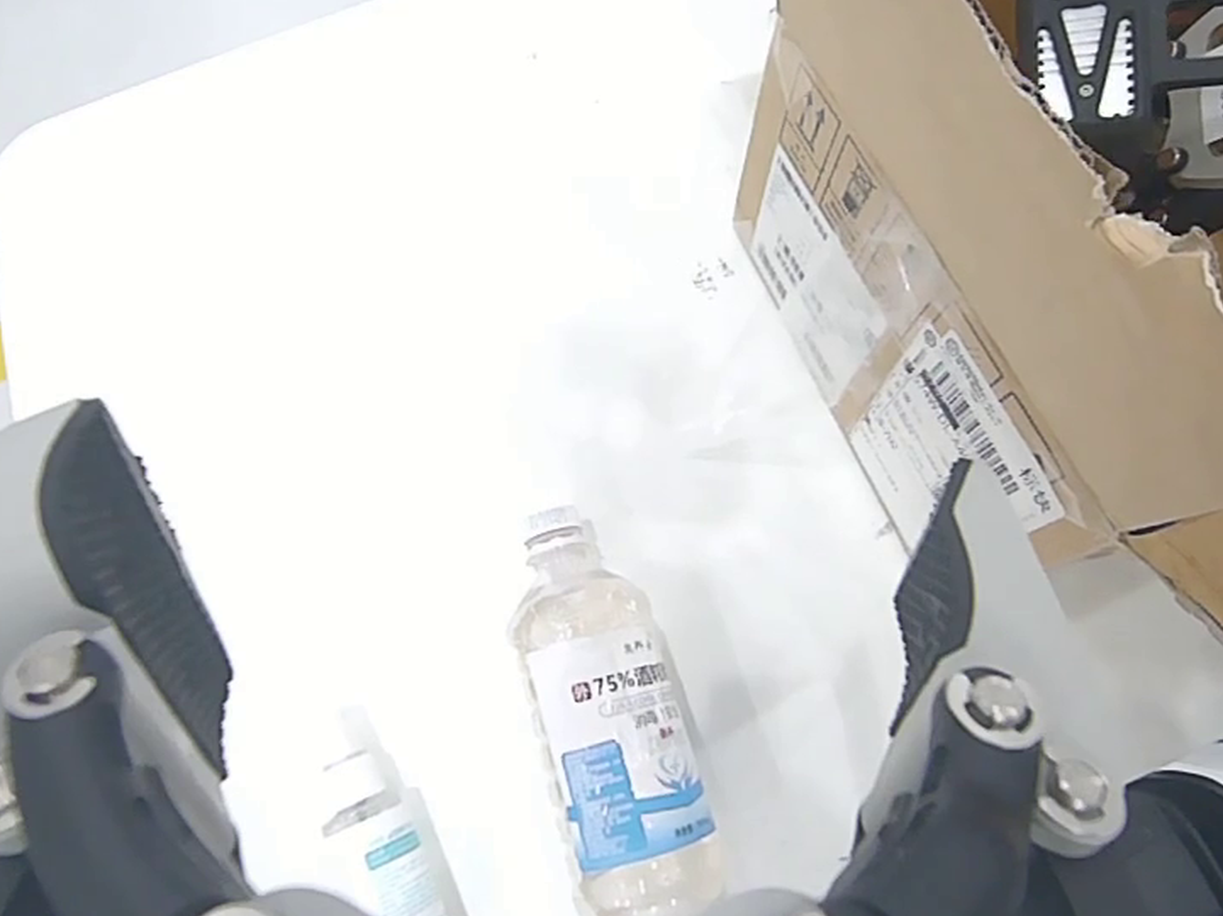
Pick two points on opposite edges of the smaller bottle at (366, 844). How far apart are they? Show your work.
Physical span: about 4.6 cm
Endpoints: (329, 859), (428, 820)
Span in pixels = sqrt((428 - 329)^2 + (859 - 820)^2) = 106 px
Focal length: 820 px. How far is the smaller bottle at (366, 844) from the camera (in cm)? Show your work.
Depth = focal length * physical span / span in pixels = 820 * 4.6 / 106 = 35.6 cm
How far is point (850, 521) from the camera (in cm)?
41.5
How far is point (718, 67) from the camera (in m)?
0.510
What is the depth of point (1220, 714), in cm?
36.9
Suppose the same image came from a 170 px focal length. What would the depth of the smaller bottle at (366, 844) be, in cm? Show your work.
Depth = focal length * physical span / span in pixels = 170 * 4.6 / 106 = 7.4 cm
